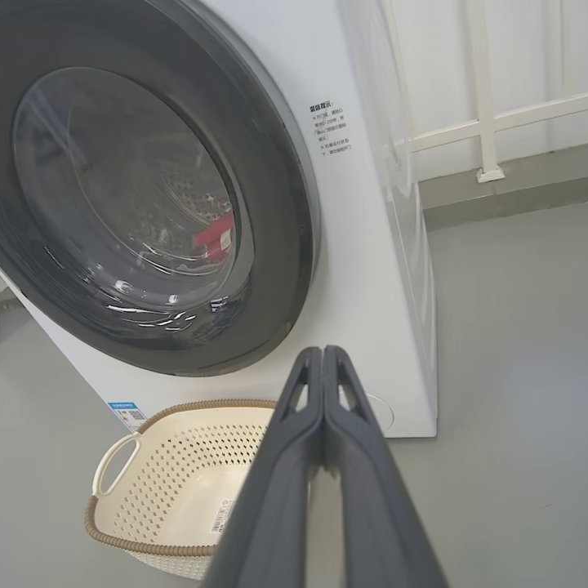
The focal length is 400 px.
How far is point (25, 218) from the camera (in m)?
0.493
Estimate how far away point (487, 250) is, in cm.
94.3
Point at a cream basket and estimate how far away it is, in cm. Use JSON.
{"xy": [159, 513], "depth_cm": 59.3}
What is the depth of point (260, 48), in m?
0.324
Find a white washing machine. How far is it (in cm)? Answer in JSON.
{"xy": [134, 145], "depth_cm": 47.0}
